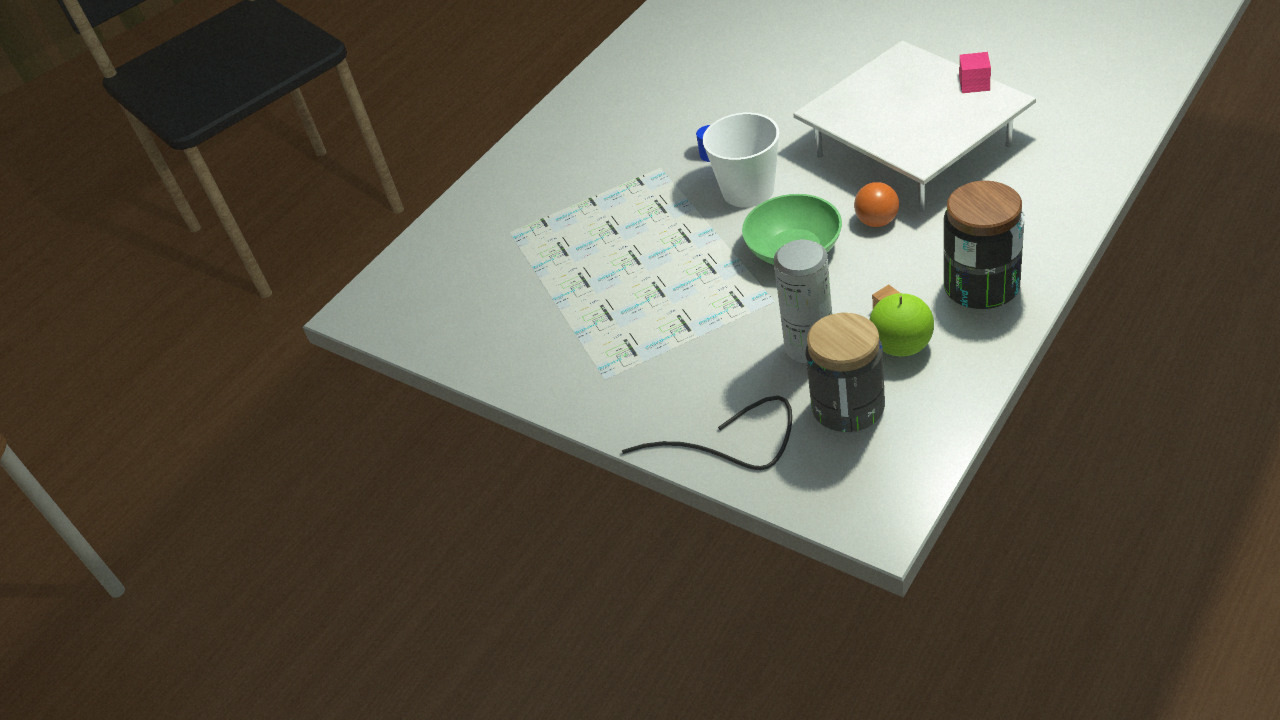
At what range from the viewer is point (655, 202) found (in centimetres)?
155.5

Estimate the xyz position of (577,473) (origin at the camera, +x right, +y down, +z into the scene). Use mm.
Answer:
(-120, 217, 2417)

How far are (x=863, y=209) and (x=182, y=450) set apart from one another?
1.752 meters

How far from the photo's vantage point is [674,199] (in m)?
1.553

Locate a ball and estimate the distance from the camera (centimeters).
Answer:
(876,204), 142.0 centimeters

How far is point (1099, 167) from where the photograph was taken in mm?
1462

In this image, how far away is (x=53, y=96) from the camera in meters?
3.770

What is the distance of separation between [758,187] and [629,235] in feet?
0.539

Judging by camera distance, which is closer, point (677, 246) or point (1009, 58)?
point (677, 246)

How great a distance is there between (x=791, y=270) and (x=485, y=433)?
4.572 ft

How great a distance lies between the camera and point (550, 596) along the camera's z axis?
7.325 feet

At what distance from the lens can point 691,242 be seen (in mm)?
1492

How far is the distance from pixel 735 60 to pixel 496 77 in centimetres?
180.4

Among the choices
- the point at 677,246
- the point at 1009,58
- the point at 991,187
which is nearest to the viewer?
the point at 991,187

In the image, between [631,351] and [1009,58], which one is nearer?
[631,351]

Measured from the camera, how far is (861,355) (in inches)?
46.50

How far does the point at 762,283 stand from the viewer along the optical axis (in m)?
1.423

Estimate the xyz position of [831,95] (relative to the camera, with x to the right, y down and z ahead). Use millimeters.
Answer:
(233, -321, 1533)
